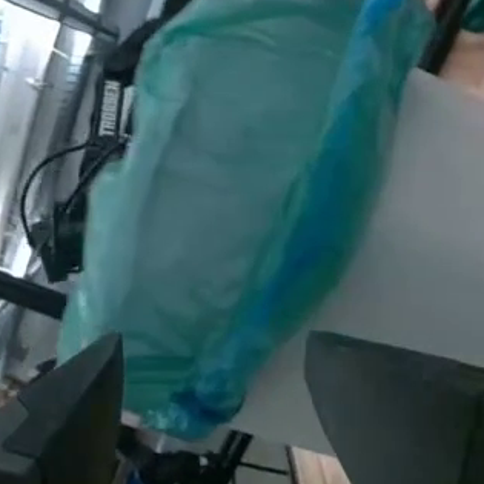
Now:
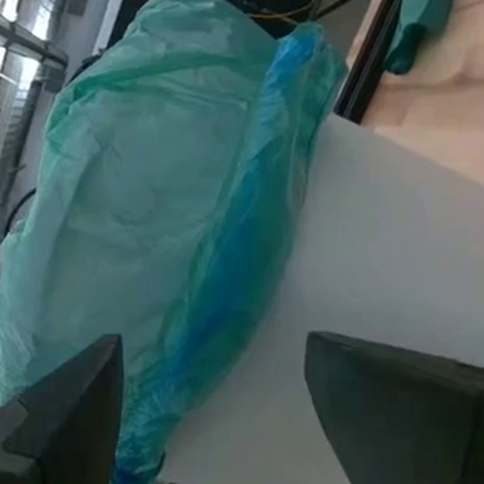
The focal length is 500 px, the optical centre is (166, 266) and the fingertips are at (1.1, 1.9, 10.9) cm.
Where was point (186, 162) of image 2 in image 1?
[281, 104]
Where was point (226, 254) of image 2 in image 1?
[321, 190]
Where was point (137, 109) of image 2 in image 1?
[226, 56]
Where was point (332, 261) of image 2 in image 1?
[423, 207]
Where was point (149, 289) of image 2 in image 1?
[243, 223]
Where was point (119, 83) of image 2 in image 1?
[208, 31]
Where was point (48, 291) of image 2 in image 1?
[144, 227]
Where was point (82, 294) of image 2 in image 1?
[178, 232]
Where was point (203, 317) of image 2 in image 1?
[299, 249]
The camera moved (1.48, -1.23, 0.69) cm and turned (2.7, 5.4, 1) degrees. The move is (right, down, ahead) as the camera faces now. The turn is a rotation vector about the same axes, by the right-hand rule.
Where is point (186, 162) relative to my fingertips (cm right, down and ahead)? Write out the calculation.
Match in image 1: (281, 104)
Lens distortion: small
With the camera's turn undone = (281, 104) rotated by (-2.7, -5.4, -1) degrees = (229, 131)
Parallax in x = 229 - 186 = 43 px
Pixels from centre = 229 - 166 = 63 px
Depth = (focal length * move right - pixels from centre * move ahead) / parallax = (500 * 1.48 - 63 * 0.69) / 43 = (740 - 43.47) / 43 = 696.53 / 43 = 16.2 cm
Right of the camera = (x - centre x) * depth / focal length = (186 - 166) * 16.2 / 500 = 0.6 cm
Down from the camera = (y - centre y) * depth / focal length = (162 - 266) * 16.2 / 500 = -3.4 cm
Offset = (right, down, depth) - fingertips = (0.6, -3.4, 16.2) - (1.1, 1.9, 10.9) = (-0.5, -5.3, 5.3) cm
Would closing now pinch that exact spot? no
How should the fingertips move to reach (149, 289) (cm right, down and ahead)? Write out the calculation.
Match in image 1: (243, 223)
Lens distortion: small
With the camera's turn undone = (243, 223) rotated by (-2.7, -5.4, -1) degrees = (195, 246)
Parallax in x = 195 - 149 = 46 px
Pixels from centre = 195 - 166 = 29 px
Depth = (focal length * move right - pixels from centre * move ahead) / parallax = (500 * 1.48 - 29 * 0.69) / 46 = (740 - 20.01) / 46 = 719.99 / 46 = 15.7 cm
Right of the camera = (x - centre x) * depth / focal length = (149 - 166) * 15.7 / 500 = -0.5 cm
Down from the camera = (y - centre y) * depth / focal length = (289 - 266) * 15.7 / 500 = 0.7 cm
Offset = (right, down, depth) - fingertips = (-0.5, 0.7, 15.7) - (1.1, 1.9, 10.9) = (-1.6, -1.2, 4.8) cm
Would closing now pinch that exact spot? no
